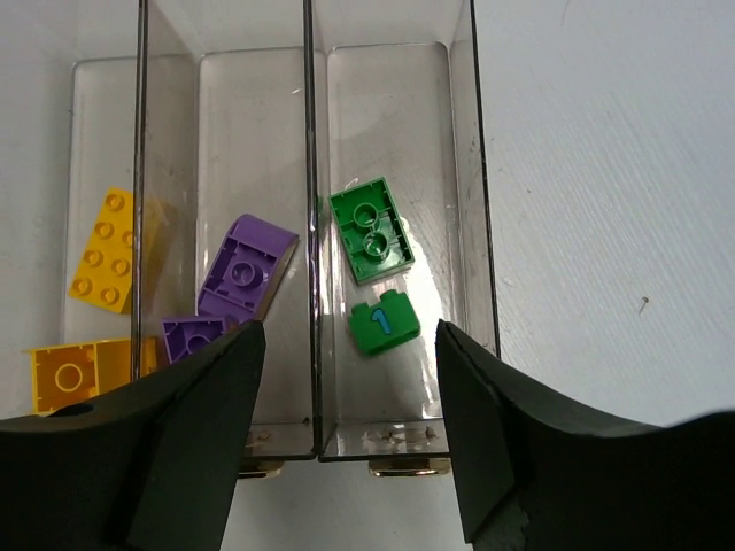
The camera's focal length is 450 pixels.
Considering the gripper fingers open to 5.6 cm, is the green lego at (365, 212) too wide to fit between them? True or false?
False
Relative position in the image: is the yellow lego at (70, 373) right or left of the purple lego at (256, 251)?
left
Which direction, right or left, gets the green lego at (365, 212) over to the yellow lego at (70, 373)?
left
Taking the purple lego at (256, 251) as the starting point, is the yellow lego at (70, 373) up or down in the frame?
down
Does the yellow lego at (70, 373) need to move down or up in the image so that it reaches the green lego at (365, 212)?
up
